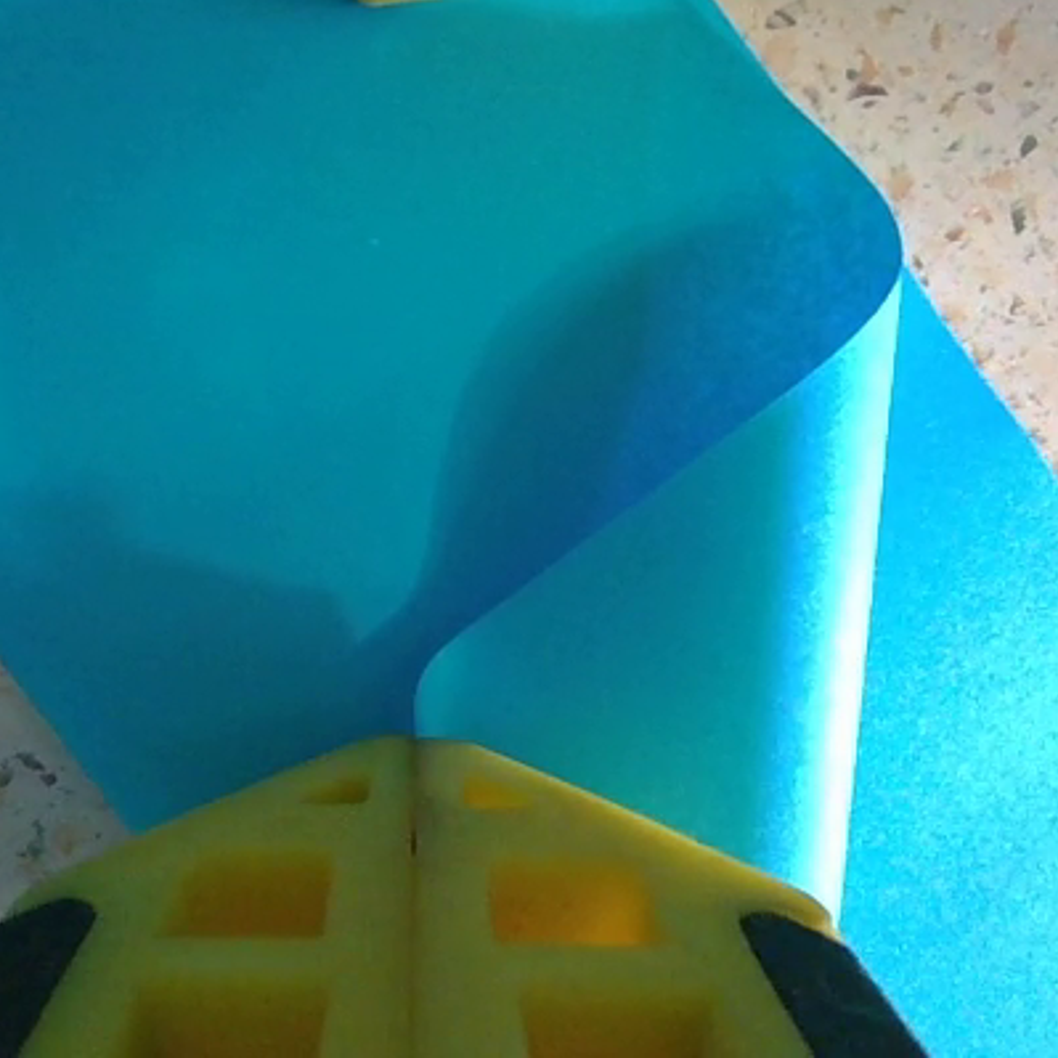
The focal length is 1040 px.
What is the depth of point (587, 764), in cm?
9.7
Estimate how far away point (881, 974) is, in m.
0.108
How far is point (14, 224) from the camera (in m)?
0.097
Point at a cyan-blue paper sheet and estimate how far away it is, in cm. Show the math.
Pixel: (327, 369)
Endpoints: (33, 693), (787, 103)
Apparent size = √((787 − 33)² + (693 − 103)²) = 957 px
Physical size ≈ 9.6 cm
Depth = focal length × physical size / apparent size = 1040 × 9.6 / 957 = 10.4 cm
